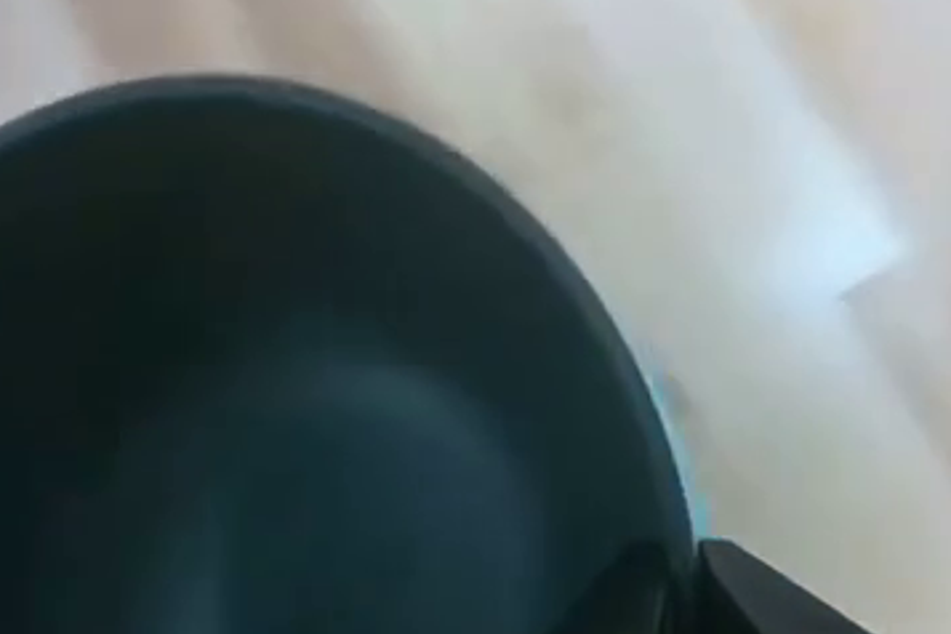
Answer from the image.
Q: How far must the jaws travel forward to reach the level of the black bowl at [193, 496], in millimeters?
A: 47 mm
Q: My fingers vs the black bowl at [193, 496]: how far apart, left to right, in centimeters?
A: Left by 8.4 cm
